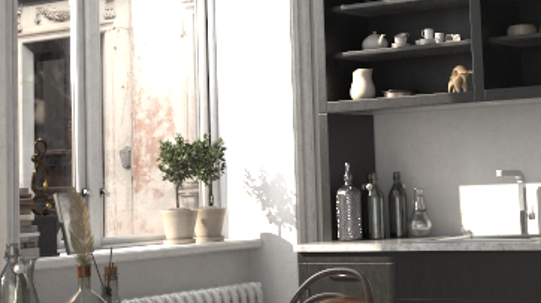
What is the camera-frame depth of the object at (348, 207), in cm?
597.6
